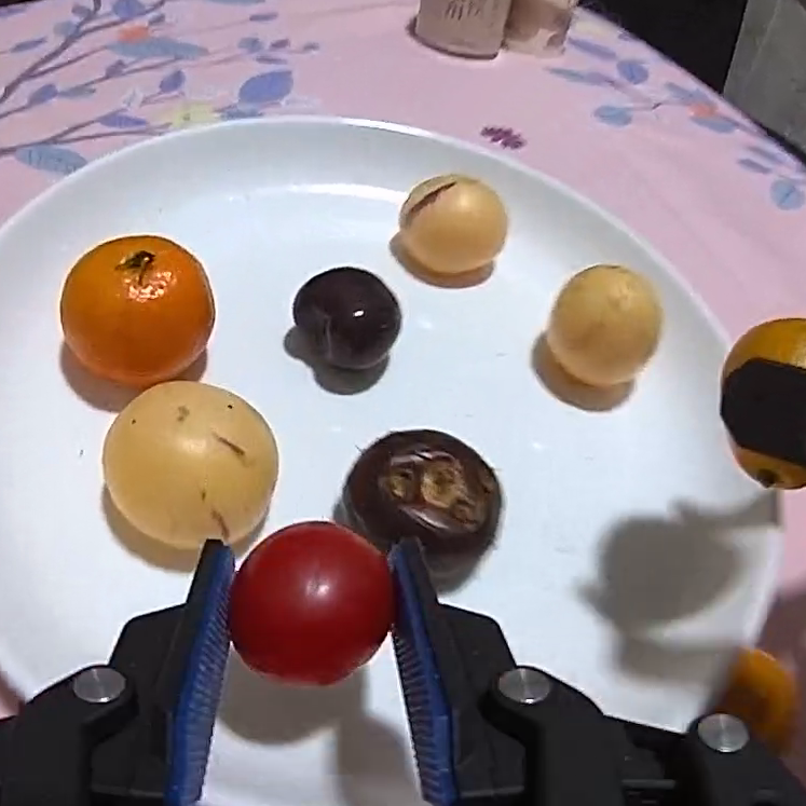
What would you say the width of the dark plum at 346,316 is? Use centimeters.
3.3cm
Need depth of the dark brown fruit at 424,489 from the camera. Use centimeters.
15.9cm
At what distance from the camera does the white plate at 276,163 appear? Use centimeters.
25.8cm
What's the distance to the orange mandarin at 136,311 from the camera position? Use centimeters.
17.4cm
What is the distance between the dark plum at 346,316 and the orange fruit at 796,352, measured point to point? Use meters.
0.124m
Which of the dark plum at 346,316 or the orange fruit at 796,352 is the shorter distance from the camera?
the orange fruit
